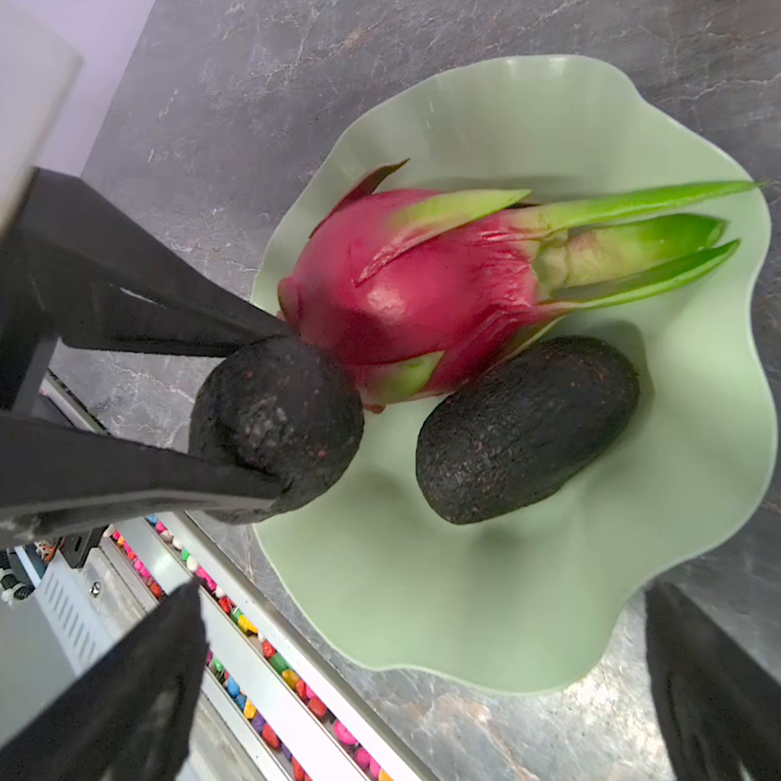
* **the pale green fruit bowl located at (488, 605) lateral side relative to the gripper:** Right.
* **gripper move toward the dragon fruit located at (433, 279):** 0.006 m to the right, 0.017 m up, 0.110 m forward.
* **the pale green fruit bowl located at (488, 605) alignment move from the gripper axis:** 0.024 m to the right, 0.072 m down.
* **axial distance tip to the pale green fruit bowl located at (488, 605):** 0.054 m.
